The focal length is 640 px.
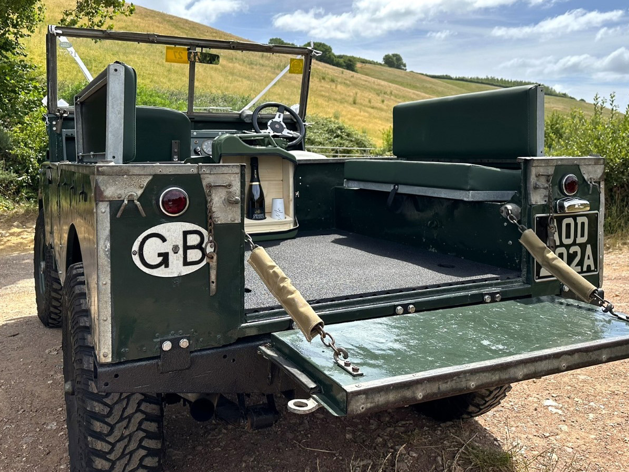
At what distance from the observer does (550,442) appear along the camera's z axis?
3046mm

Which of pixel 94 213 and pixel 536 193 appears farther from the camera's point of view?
pixel 536 193

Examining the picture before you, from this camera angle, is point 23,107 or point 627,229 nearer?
point 627,229

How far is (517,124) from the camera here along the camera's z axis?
315 cm

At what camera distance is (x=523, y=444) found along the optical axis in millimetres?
3043

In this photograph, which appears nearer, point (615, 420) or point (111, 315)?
point (111, 315)

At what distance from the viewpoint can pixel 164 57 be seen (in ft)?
15.2

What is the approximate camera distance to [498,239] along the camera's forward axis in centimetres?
297

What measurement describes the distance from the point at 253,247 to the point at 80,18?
1112 centimetres

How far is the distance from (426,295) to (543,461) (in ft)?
3.24

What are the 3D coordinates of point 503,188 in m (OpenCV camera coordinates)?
(0.87, -0.22, 2.95)

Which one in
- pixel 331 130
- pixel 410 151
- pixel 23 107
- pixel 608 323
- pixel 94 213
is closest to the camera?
pixel 94 213

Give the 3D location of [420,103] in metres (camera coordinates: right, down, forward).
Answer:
(0.64, -0.80, 3.86)

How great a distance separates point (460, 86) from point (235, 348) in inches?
2498

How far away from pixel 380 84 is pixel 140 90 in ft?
144

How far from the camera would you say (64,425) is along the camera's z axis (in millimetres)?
3260

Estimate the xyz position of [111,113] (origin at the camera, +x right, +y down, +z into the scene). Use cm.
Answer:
(-69, -42, 217)

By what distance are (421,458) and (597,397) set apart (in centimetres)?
129

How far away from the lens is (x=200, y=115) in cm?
494

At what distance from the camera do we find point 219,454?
9.53ft

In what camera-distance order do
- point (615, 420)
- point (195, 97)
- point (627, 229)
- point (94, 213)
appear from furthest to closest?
point (627, 229)
point (195, 97)
point (615, 420)
point (94, 213)

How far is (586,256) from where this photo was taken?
2874 mm

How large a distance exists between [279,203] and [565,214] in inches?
74.2
